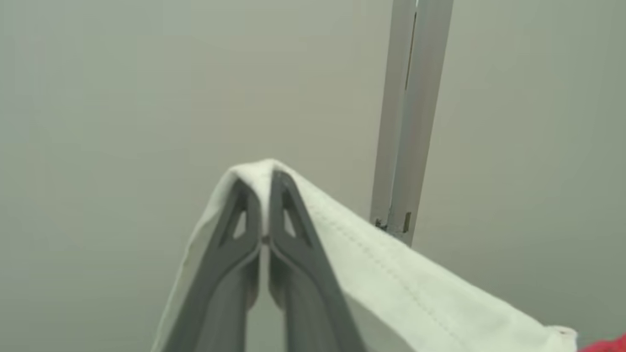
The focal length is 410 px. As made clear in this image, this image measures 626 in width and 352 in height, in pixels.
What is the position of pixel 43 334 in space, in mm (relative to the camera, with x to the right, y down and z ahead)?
(-383, 230, 536)

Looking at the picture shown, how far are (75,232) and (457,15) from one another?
546 millimetres

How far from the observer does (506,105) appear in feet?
1.96

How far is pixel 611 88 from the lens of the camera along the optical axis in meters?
0.63

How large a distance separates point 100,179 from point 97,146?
4.4cm

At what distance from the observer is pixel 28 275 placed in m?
0.49

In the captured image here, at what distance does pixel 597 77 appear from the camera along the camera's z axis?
2.015 feet

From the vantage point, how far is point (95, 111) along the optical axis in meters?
0.43

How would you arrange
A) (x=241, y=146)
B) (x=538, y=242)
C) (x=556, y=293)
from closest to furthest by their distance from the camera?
1. (x=241, y=146)
2. (x=538, y=242)
3. (x=556, y=293)

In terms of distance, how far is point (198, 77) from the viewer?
1.470 feet

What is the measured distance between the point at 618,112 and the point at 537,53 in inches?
7.20

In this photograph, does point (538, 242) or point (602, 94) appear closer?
point (602, 94)

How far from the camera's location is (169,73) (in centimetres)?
43.7

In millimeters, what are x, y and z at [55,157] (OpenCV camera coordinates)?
(-298, -22, 435)

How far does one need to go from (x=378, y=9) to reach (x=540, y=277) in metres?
0.57

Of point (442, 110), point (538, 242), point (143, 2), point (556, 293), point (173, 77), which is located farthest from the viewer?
point (556, 293)

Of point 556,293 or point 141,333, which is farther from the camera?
point 556,293

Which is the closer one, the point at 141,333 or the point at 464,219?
the point at 141,333

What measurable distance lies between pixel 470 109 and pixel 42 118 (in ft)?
1.77

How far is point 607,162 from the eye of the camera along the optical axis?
691 millimetres

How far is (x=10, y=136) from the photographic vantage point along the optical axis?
41.0cm

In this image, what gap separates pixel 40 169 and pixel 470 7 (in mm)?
551

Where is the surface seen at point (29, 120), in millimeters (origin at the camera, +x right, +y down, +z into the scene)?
(-314, -63, 409)
